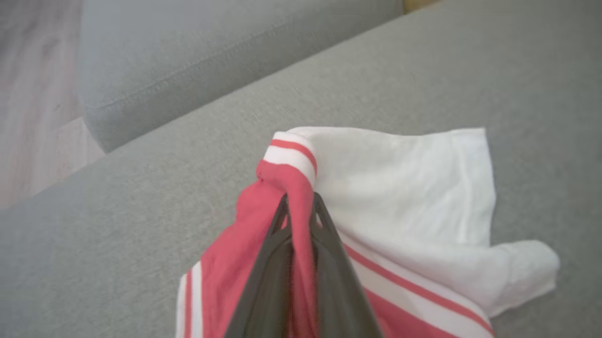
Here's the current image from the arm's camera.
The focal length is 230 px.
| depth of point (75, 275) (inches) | 6 |
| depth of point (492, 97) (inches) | 6 |
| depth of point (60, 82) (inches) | 39 |
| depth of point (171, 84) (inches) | 12 |
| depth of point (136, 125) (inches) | 12 |
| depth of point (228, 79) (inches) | 13 |
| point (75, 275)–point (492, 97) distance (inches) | 12 |
